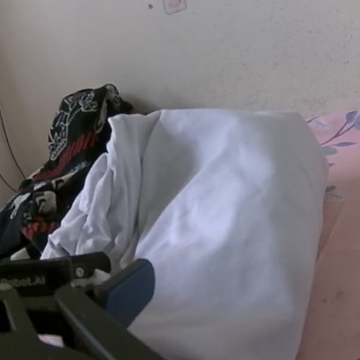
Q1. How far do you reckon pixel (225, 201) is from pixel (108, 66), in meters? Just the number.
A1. 0.431

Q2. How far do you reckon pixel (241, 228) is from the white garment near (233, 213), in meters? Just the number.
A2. 0.012

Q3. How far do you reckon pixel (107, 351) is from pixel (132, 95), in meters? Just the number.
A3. 0.531

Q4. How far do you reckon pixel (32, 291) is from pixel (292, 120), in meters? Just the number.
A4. 0.200

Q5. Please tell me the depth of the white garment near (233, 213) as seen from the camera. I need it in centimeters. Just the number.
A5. 19.4

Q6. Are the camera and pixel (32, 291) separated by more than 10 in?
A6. No

